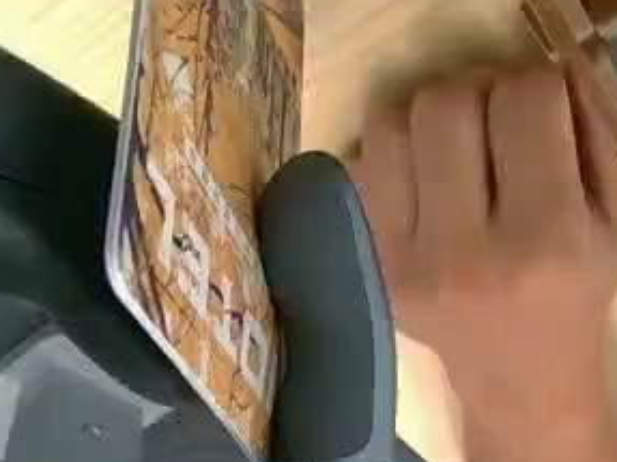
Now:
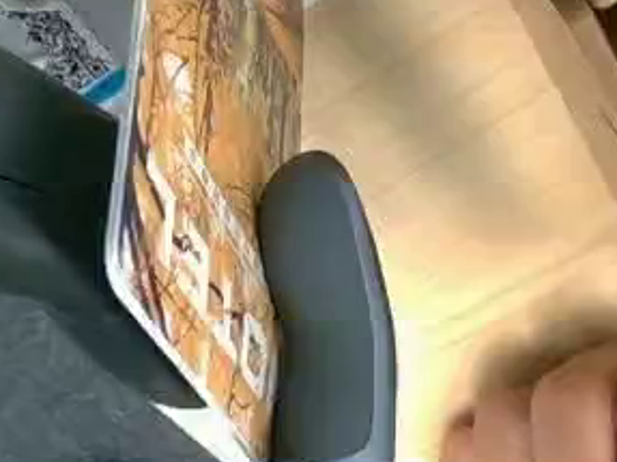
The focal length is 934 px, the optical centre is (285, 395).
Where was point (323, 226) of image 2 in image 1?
moved
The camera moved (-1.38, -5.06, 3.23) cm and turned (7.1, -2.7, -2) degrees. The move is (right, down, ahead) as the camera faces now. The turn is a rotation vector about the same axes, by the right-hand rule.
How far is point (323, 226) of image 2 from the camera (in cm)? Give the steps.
Same point in image 1: it moved, so can't triangulate
Depth ≈ 13.2 cm
